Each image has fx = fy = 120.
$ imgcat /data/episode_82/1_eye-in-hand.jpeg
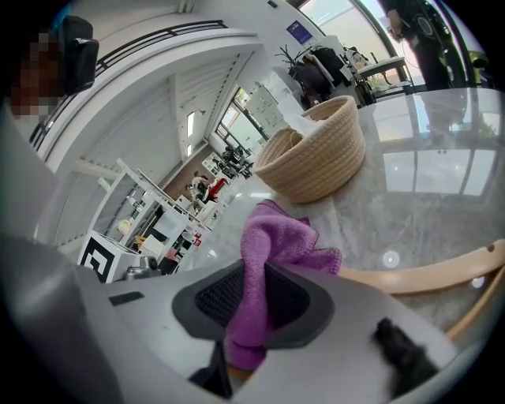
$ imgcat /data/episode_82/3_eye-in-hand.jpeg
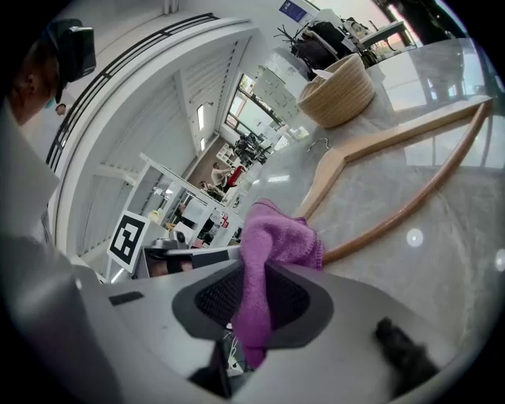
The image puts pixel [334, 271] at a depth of 0.10 m.
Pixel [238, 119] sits 4.23 m from the camera.
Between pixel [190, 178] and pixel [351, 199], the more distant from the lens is pixel [190, 178].
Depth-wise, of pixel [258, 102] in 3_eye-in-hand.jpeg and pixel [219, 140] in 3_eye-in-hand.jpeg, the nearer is pixel [258, 102] in 3_eye-in-hand.jpeg.
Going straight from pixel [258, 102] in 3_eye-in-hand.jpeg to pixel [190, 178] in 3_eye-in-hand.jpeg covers 3.96 m.
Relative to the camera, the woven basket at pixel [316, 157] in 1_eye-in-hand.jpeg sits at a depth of 0.13 m.
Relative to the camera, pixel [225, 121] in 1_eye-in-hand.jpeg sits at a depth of 4.19 m.
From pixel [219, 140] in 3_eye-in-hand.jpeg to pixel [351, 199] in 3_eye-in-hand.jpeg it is 5.56 m.
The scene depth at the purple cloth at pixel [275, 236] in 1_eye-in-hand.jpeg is 0.10 m.
